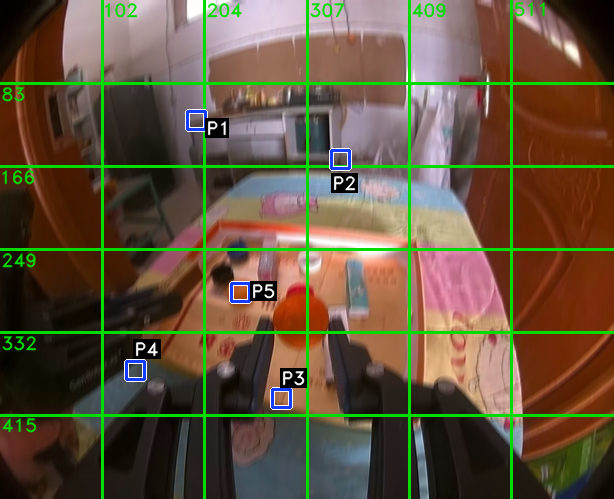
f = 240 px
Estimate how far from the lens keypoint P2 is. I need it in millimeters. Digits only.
1711

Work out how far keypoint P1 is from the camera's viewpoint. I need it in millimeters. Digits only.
2018

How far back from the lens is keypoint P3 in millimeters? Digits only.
184

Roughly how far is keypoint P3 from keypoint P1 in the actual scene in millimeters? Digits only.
2715

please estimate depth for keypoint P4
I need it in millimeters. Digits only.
202

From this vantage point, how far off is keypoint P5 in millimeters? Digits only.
261

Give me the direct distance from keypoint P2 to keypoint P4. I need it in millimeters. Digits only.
1833

